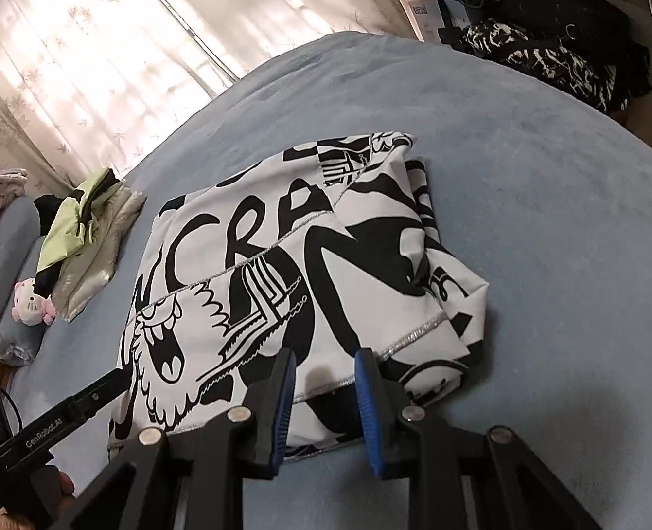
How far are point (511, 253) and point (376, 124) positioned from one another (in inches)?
10.15

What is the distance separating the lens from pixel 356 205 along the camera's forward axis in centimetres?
19.5

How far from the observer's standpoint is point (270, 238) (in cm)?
22.0

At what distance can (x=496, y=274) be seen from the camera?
16.3cm

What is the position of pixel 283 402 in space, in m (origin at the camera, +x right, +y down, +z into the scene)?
(-0.013, 0.041, 0.083)

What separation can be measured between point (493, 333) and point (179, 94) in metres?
1.505

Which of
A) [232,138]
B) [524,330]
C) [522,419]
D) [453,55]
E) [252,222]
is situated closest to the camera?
[522,419]

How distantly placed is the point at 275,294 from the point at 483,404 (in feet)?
0.419

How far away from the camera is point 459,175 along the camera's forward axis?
0.229 m

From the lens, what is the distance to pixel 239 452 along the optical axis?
6.2 centimetres

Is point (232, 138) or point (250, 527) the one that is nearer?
point (250, 527)

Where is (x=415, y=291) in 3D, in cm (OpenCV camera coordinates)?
(4.2, 1.2, 13.6)

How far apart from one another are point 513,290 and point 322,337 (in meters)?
0.115

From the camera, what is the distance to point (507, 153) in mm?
220

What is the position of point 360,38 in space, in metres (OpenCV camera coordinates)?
(0.105, -0.695, 0.717)

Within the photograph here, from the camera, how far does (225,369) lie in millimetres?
153

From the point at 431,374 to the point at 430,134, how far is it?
26.0 centimetres

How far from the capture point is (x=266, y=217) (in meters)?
0.241

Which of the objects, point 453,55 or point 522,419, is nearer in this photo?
point 522,419

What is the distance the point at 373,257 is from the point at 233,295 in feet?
0.299

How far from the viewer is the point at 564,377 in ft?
0.355

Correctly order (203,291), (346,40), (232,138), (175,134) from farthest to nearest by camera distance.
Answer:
(175,134) > (346,40) > (232,138) > (203,291)

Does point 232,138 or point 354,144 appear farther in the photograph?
point 232,138
